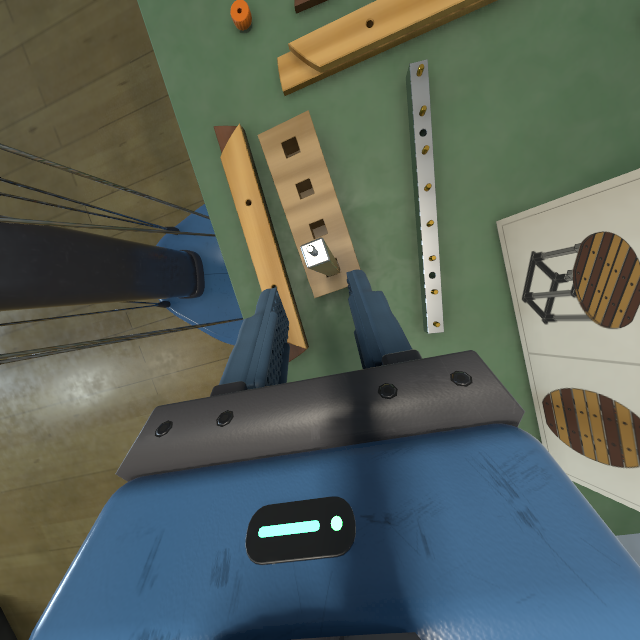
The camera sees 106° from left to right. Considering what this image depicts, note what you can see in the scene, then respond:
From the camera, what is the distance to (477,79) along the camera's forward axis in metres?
0.34

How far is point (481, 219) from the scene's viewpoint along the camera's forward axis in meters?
0.37

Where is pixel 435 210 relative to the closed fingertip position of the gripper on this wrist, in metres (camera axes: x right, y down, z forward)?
(0.172, -0.147, 0.199)

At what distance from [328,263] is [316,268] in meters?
0.01

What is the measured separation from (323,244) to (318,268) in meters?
0.03

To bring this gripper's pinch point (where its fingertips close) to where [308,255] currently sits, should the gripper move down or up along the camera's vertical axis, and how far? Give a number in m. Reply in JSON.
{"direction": "up", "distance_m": 0.038}

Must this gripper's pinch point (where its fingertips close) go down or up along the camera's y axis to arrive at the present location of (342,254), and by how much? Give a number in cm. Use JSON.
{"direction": "up", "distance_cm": 8.4}

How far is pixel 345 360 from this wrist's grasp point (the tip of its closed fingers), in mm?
291

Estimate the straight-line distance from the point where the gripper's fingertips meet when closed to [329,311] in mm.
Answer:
266

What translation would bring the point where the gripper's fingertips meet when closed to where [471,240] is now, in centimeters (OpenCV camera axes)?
(23.8, -11.0, 22.1)

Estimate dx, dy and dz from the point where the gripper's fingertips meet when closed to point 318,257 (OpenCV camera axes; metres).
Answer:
(0.001, -0.037, 0.040)

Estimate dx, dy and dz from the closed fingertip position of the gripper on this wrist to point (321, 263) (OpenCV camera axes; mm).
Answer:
(4, -32, 41)

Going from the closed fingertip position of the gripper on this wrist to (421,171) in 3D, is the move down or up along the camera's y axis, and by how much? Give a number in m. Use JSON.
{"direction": "up", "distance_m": 0.201}

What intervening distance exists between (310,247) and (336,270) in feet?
0.48

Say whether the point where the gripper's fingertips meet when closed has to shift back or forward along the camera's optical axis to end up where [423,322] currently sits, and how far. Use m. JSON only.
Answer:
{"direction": "forward", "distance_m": 0.245}

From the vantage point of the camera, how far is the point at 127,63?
3.586ft

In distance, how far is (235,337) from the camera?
932mm

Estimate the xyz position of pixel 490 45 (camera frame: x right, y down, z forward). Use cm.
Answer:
(23.8, -38.2, 33.5)

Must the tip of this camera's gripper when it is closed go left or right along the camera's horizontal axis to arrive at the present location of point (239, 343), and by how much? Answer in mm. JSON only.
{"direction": "left", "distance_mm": 33}

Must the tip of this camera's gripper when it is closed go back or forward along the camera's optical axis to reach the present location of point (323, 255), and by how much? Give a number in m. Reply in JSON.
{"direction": "forward", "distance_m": 0.039}
